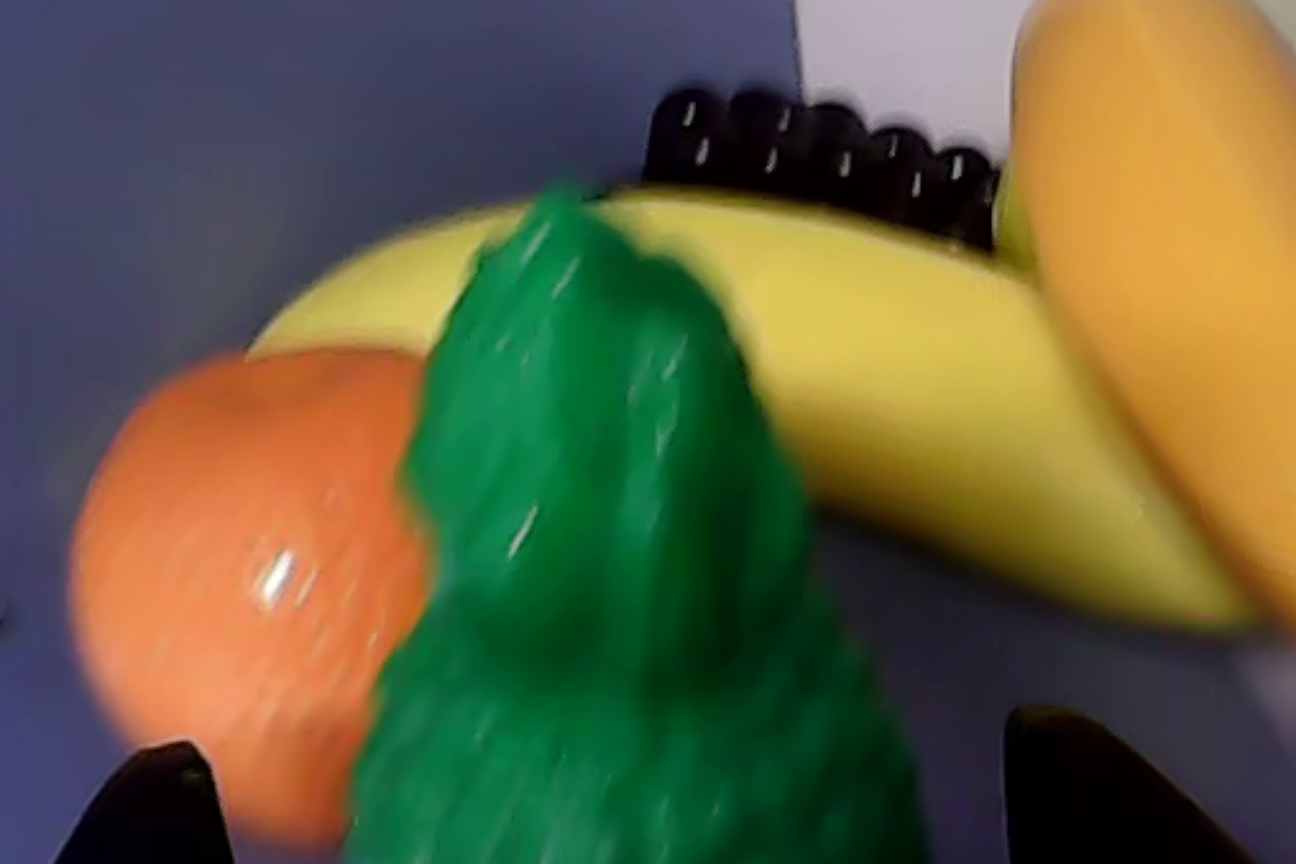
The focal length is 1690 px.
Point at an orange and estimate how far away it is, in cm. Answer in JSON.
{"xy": [226, 563], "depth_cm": 15.4}
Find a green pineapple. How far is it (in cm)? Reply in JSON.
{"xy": [637, 701], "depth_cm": 10.5}
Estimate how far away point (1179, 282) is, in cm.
15.9
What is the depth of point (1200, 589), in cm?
18.2
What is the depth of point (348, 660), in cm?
15.2
